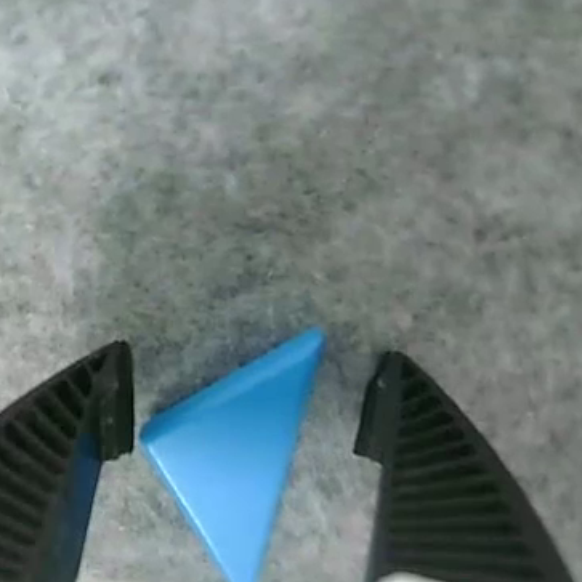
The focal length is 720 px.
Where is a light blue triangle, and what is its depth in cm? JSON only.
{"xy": [239, 454], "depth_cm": 11.5}
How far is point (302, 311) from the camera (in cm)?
12.0
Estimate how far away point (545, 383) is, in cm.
11.8
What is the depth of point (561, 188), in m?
0.113
